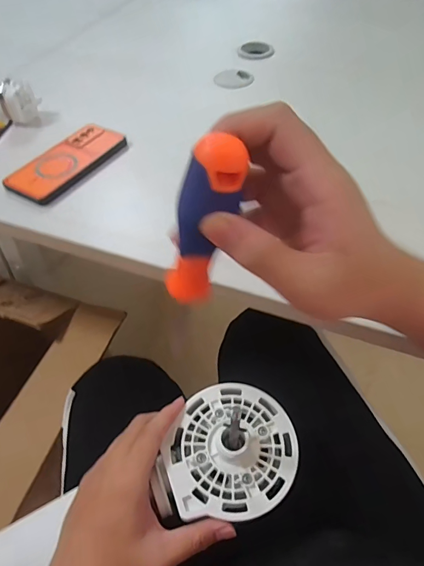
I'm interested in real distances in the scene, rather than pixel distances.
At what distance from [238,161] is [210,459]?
0.883 feet

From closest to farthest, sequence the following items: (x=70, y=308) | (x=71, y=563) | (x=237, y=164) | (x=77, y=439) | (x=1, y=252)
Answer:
(x=237, y=164)
(x=71, y=563)
(x=77, y=439)
(x=70, y=308)
(x=1, y=252)

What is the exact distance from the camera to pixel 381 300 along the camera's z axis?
213 millimetres

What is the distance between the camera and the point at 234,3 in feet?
3.098

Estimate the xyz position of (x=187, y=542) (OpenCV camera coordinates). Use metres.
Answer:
(-0.020, 0.205, 0.300)

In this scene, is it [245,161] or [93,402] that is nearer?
[245,161]

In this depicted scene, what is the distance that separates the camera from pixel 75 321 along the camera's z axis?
2.157ft

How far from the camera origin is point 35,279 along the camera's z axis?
87.2cm

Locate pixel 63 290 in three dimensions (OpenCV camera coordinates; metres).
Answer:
(-0.360, 0.018, 0.922)

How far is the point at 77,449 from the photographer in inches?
19.03

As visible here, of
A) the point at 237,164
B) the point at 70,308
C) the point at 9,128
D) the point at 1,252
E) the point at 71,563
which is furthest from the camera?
the point at 1,252

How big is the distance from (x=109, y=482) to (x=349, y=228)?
10.67 inches

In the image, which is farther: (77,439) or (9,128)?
(9,128)

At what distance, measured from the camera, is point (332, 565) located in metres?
0.304

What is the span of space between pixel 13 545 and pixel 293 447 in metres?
0.288

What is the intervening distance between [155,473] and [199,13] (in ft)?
3.293

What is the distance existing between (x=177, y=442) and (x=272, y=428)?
0.090 m

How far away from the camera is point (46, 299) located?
0.689m

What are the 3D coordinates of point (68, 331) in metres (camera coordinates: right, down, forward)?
(-0.244, 0.082, 0.645)

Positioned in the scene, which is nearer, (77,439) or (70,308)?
(77,439)

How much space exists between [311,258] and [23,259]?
2.616 ft

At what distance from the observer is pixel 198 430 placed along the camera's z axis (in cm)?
35.6

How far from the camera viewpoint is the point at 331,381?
0.499 meters
